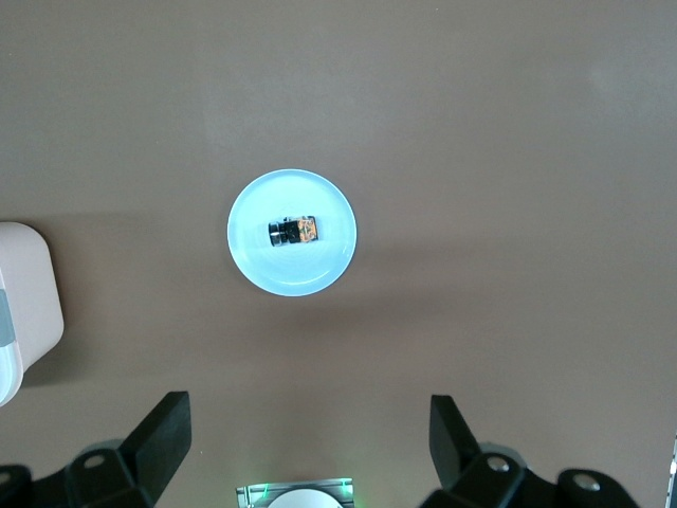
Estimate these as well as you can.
Question: Would you say the point at (285, 409) is behind the point at (253, 143), depth-wise, from the camera's view? (Y/N)
Answer: Y

Question: Distance from the point at (285, 409) to the point at (200, 177) (meters)?
Answer: 0.386

Question: Would you say the point at (175, 161) lies more than 0.46 m from where the camera is? (Y/N)
Answer: Y

Question: Guess how far the point at (463, 300) is from the lens. Answer in meters.
Answer: 0.641

